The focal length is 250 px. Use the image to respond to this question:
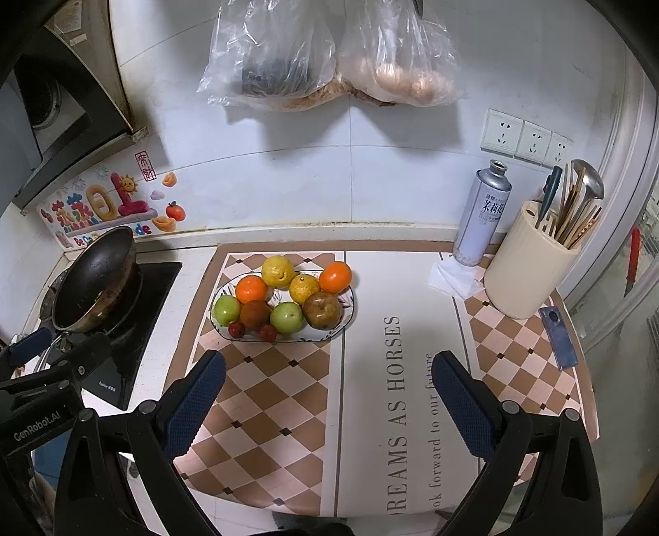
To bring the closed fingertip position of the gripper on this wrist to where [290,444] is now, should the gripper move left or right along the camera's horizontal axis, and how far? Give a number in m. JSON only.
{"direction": "left", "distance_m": 0.059}

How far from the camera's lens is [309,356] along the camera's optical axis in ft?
1.392

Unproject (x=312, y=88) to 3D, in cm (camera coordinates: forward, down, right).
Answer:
(29.1, -27.8, -2.3)

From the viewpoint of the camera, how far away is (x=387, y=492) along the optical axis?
266 millimetres

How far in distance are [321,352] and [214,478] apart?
0.292m

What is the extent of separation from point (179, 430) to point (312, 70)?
396 mm

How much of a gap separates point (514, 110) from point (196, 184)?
697mm

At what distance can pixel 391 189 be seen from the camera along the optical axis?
19.74 inches

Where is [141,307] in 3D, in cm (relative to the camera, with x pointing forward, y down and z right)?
(50.3, 6.6, -46.1)

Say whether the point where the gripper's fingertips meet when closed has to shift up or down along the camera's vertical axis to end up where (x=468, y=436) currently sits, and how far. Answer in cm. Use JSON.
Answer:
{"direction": "down", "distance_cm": 2.2}

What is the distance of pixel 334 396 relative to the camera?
37.6 centimetres

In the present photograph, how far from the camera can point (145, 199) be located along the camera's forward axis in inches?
20.28

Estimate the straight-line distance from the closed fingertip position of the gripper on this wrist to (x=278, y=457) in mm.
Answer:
304

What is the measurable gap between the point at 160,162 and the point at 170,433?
0.595 metres

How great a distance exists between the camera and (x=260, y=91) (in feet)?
0.845

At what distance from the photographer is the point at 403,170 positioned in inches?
18.18

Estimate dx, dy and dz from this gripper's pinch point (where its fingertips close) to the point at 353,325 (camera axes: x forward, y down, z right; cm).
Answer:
(32.9, 4.4, 4.4)

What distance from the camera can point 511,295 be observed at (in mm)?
406

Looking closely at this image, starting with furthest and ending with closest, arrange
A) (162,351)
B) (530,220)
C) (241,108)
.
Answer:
(162,351) → (241,108) → (530,220)

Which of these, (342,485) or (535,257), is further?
(535,257)

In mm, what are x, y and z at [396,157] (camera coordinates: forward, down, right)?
(439, -240, 133)

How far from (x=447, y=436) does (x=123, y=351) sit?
67.0 cm

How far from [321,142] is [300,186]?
0.110 m

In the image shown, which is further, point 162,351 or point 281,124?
point 162,351

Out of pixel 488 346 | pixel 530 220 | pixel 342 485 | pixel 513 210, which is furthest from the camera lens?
pixel 513 210

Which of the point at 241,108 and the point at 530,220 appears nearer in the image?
the point at 530,220

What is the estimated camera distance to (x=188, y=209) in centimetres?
55.0
